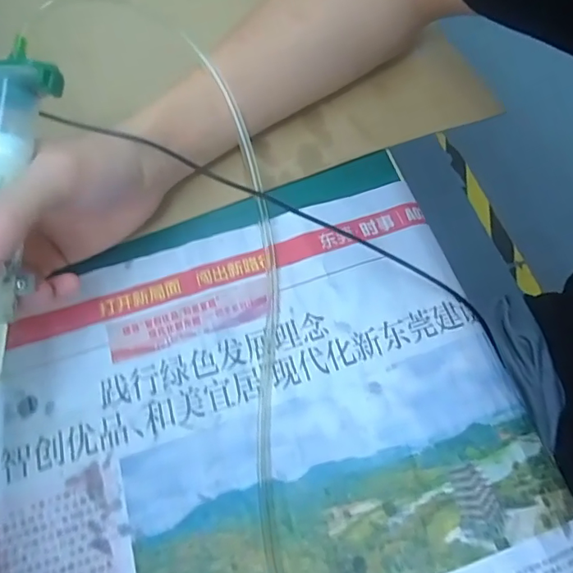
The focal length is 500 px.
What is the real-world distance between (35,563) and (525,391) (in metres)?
0.345

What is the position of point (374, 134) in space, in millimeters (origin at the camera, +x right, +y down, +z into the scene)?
(63, -109, 342)

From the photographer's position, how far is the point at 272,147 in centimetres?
33.7

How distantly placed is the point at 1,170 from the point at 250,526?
20.7 centimetres

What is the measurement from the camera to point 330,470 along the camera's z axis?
0.276m

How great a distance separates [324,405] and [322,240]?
0.316 ft

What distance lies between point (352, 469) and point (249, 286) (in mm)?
111

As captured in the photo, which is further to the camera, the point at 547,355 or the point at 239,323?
the point at 547,355

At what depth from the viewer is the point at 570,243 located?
107.6 cm

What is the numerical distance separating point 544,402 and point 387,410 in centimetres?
19.1

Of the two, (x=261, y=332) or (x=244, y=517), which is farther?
(x=261, y=332)

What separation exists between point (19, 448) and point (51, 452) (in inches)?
0.68

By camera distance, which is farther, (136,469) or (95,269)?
(95,269)

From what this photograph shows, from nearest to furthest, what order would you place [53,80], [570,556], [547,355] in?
1. [53,80]
2. [570,556]
3. [547,355]

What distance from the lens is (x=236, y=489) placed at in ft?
0.894

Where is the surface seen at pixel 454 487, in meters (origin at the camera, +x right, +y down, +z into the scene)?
(0.083, 0.096, 0.273)

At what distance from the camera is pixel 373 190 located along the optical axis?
0.329m

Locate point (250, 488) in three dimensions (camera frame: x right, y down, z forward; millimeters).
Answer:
(-18, 98, 273)

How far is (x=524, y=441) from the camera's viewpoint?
28.0cm

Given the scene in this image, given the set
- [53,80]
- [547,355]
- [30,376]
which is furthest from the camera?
[547,355]

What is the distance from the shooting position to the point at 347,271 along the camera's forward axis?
310 mm

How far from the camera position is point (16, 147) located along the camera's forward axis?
0.226 meters

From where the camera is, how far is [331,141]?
0.340 metres
